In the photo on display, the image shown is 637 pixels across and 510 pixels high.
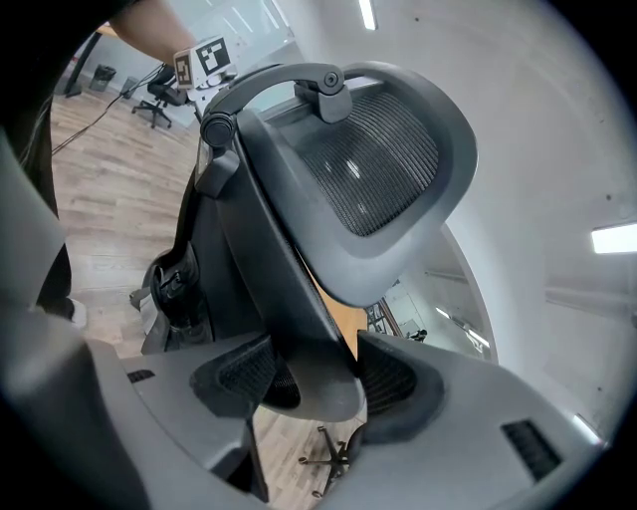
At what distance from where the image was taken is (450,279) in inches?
151.99

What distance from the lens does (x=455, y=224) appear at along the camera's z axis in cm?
149.3
